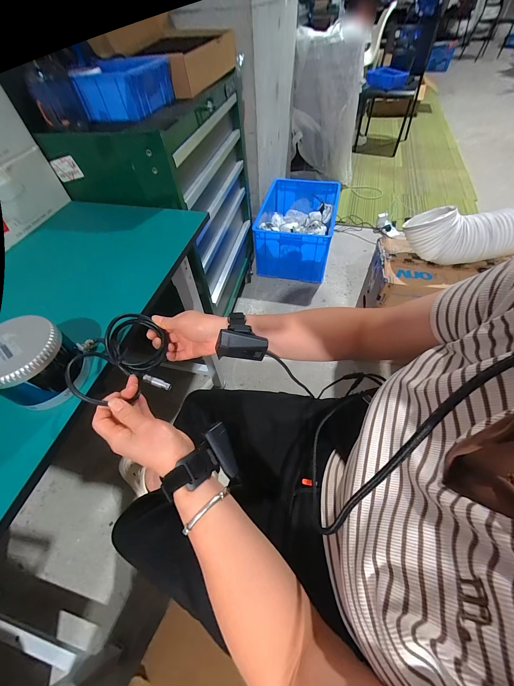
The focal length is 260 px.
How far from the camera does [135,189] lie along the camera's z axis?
0.687 meters

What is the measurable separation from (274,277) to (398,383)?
1385 millimetres

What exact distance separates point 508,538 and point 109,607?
1.083m

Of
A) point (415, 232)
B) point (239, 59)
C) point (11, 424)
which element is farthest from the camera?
point (239, 59)

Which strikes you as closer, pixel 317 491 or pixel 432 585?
pixel 432 585

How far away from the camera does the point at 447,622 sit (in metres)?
0.147

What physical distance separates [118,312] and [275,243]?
983mm

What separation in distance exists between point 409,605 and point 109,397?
34.2 cm

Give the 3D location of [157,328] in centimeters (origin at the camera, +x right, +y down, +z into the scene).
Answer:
(-16.1, -2.3, 42.9)

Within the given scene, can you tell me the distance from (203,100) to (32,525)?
151.4 cm

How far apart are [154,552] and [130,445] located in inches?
11.14

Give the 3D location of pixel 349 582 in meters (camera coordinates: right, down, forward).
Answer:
(0.072, 0.185, 0.205)

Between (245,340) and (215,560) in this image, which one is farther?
(245,340)

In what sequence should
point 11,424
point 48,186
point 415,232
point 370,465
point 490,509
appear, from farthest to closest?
point 415,232 > point 48,186 > point 11,424 > point 370,465 > point 490,509

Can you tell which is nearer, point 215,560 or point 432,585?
point 432,585

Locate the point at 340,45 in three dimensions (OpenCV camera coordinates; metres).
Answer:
(0.456, -1.624, 1.446)

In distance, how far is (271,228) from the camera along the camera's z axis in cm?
145.4

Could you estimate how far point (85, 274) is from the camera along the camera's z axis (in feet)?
2.021

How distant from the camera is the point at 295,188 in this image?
1732 mm

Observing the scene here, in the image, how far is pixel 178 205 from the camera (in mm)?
738

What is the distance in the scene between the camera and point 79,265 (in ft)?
1.988

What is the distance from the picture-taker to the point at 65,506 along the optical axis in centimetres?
93.2

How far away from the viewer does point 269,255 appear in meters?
1.482
